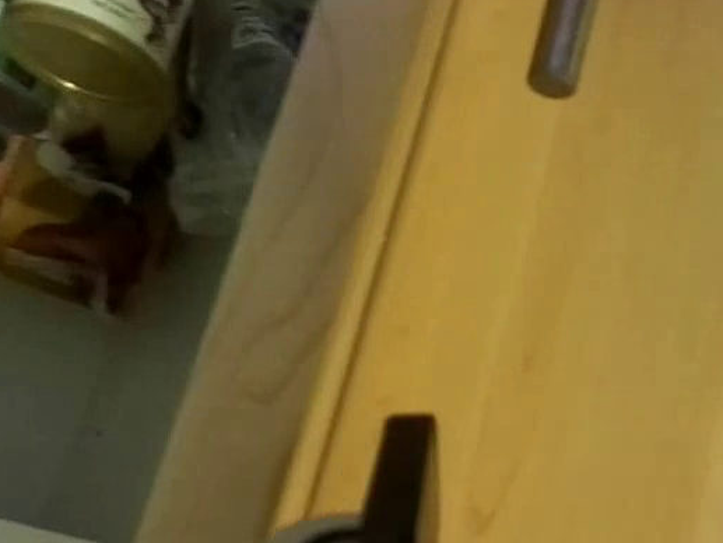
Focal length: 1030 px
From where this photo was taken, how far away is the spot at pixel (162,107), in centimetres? 57.1 cm
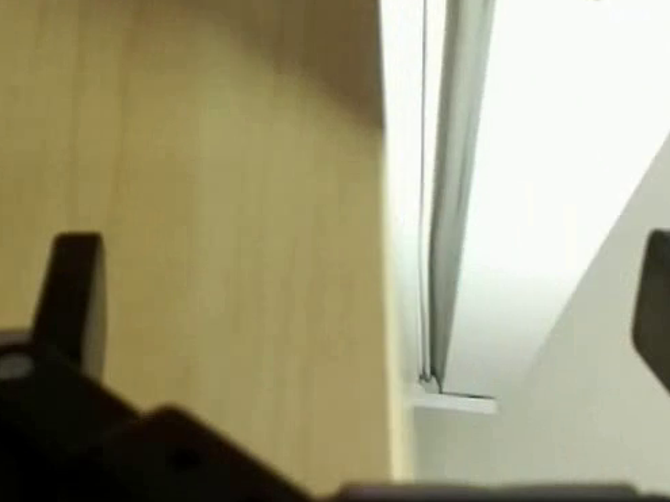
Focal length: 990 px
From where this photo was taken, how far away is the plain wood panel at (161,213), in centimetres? 18.9 cm
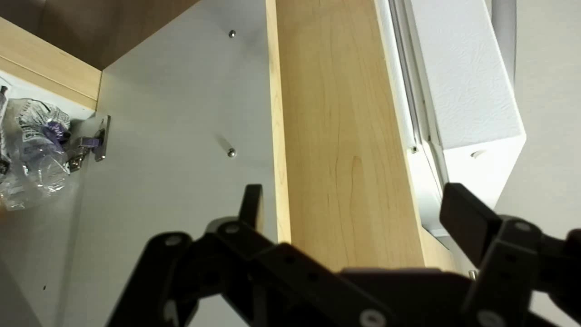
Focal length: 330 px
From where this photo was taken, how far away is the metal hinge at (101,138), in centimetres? 43.9 cm
